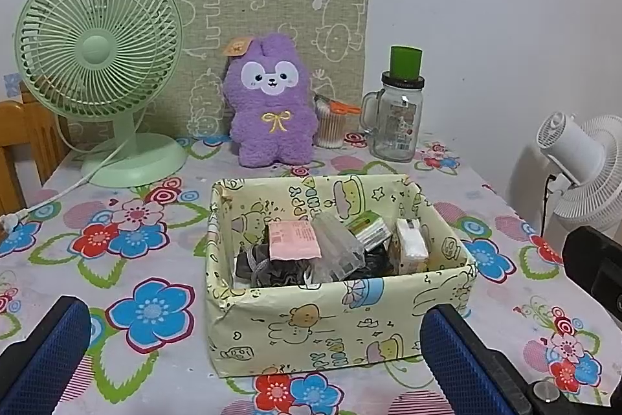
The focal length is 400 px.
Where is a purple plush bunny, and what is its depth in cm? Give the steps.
Location: (269, 106)
Endpoints: (231, 108), (311, 95)
Size in pixels = sqrt((311 - 231)^2 + (108 - 95)^2) = 81 px
Real size: about 12.9 cm
Distance from the camera = focal length * real size / size in pixels = 400 * 12.9 / 81 = 63.7 cm
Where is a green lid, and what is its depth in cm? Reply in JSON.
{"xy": [406, 62], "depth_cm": 57.2}
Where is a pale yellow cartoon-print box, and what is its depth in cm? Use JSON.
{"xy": [332, 320], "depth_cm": 25.3}
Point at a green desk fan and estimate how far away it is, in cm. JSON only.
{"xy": [99, 57], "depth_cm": 43.4}
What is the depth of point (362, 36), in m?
0.67
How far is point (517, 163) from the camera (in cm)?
82.9
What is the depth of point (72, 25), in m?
0.42
